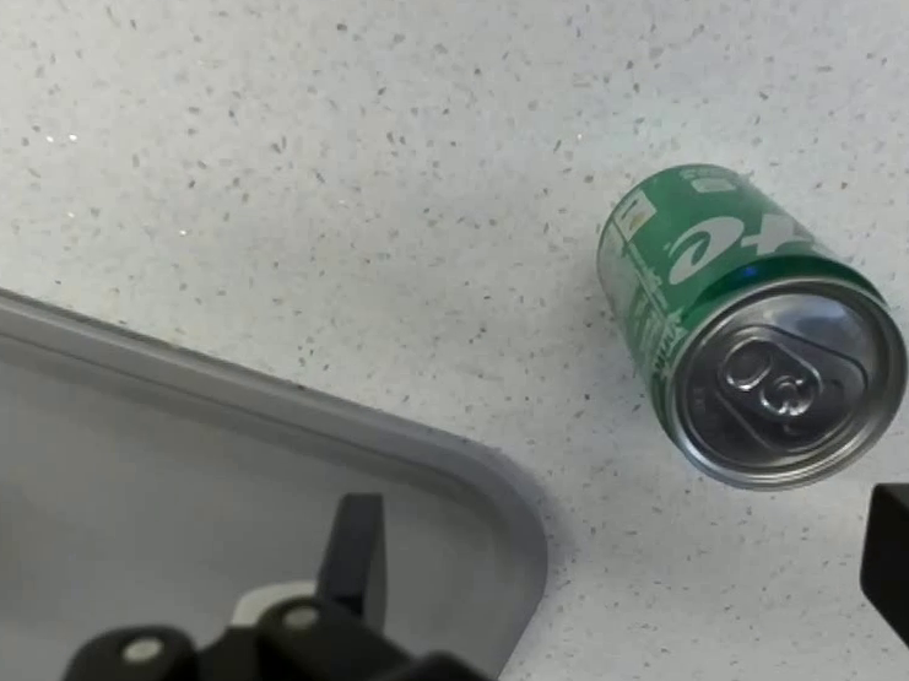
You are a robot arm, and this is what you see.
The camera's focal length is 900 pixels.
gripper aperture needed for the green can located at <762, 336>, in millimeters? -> 51 millimeters.
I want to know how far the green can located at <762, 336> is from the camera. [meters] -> 0.196 meters.
